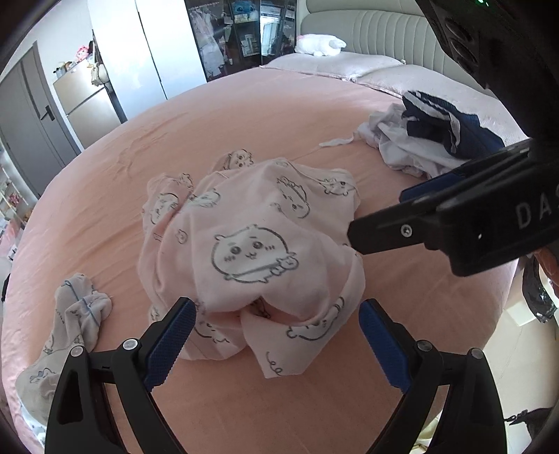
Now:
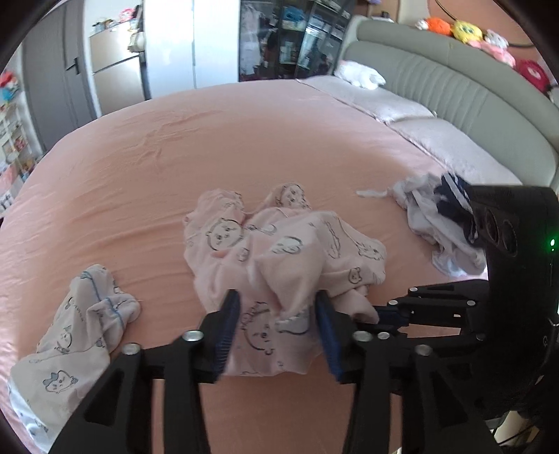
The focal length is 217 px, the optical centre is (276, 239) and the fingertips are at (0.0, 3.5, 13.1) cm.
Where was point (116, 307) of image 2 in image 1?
[89, 305]
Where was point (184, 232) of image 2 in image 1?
[142, 223]
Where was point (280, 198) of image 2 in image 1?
[228, 166]
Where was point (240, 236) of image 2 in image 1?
[175, 205]
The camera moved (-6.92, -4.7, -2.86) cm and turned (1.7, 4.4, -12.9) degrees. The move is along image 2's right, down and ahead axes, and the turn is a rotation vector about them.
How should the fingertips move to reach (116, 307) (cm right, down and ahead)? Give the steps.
In image 1: (89, 305)
Lens distortion: too large to triangulate
Depth by eye ≈ 18.7 cm
Right of the camera ≈ -18.2 cm
Down from the camera ≈ 7.8 cm
From the fingertips = (right, down, depth) - fingertips = (-18.2, 7.8, 18.7) - (0.0, 3.5, 13.1) = (-18.2, 4.3, 5.6) cm
Between the fingers? no
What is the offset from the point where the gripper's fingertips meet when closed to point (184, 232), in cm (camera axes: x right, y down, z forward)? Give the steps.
In image 1: (142, 223)
Lens distortion: too large to triangulate
Depth by eye ≈ 27.1 cm
Right of the camera ≈ -12.4 cm
Down from the camera ≈ -0.8 cm
From the fingertips = (right, down, depth) - fingertips = (-12.4, -0.8, 27.1) - (0.0, 3.5, 13.1) = (-12.4, -4.3, 14.0) cm
Between the fingers? no
